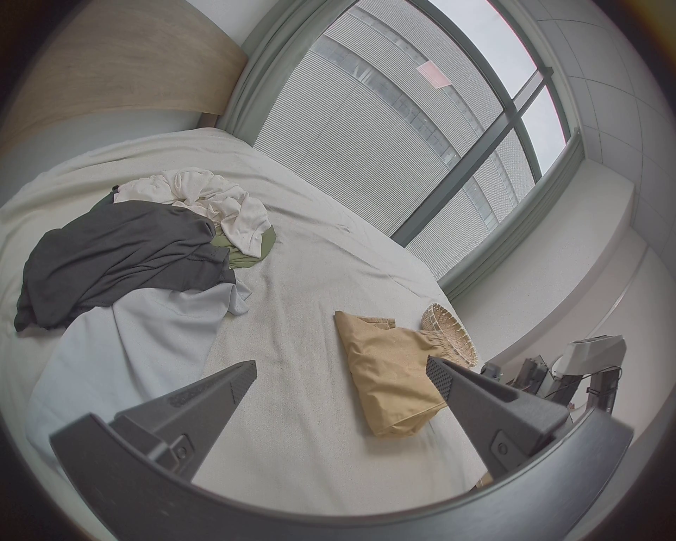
How far off is the spot at (x=251, y=161) from whoever took this picture? In cm, please. Tell me briefly.
Measured from the camera, the spot at (x=251, y=161) is 70.8 cm away.
Is the spot at (x=440, y=137) further back in the scene than the spot at (x=454, y=216)? Return a boolean.
false
Judge whether the spot at (x=394, y=387) lies more than 60 cm away from the camera. Return a boolean.
false
